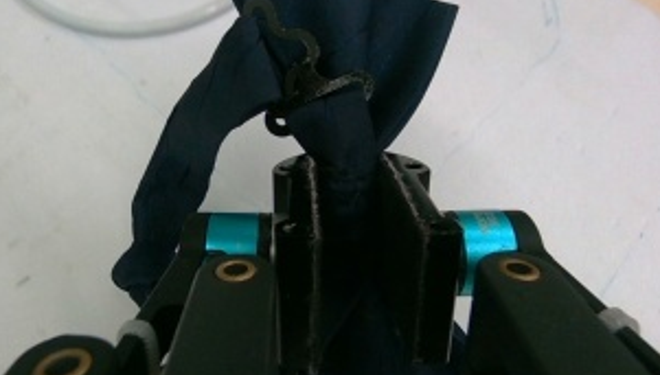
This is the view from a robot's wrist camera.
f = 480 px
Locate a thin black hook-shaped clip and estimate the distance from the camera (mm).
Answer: (x=305, y=73), 84 mm
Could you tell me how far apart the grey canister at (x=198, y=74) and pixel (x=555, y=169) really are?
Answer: Not in view
